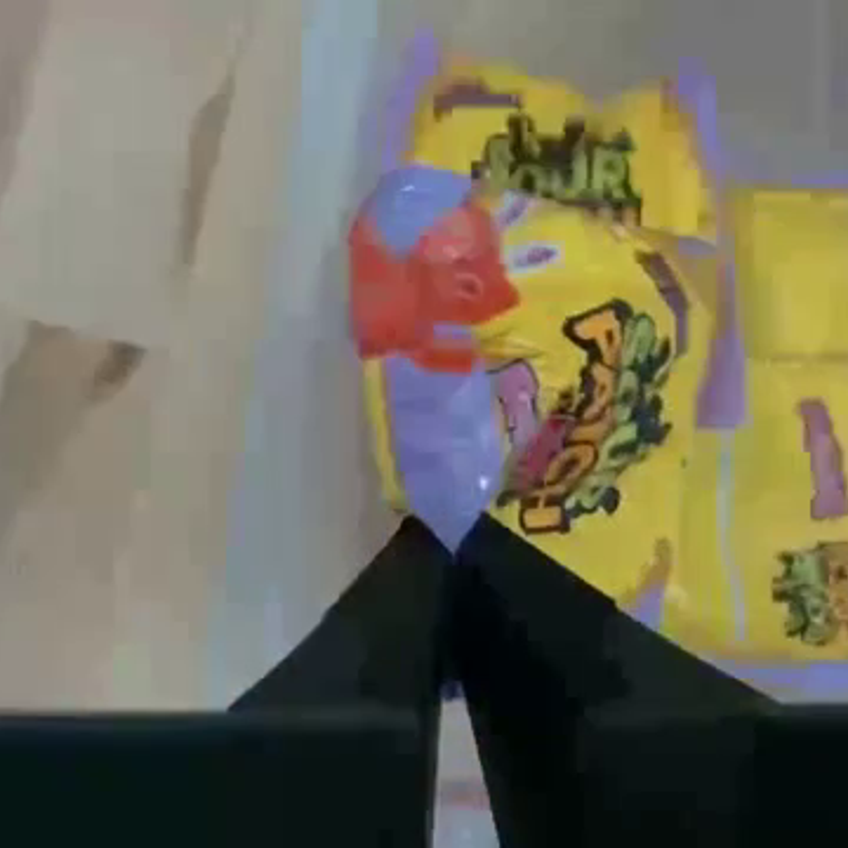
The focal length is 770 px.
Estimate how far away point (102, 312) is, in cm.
17.3
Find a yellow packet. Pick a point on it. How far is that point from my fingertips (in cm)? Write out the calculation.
Where the fingertips would meet: pixel (450, 557), depth ≈ 10.9 cm
Yellow packet: pixel (783, 528), depth ≈ 14.3 cm
Ahead = object depth - fingertip depth = 14.3 - 10.9 = 3.4 cm
Right of the fingertips ≈ 6.6 cm
Down from the fingertips ≈ 0.1 cm
Total distance = √(ahead² + right² + down²) = √(3.4² + 6.6² + 0.1²) = 7.4 cm
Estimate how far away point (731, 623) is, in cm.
14.2
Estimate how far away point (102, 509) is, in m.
0.173
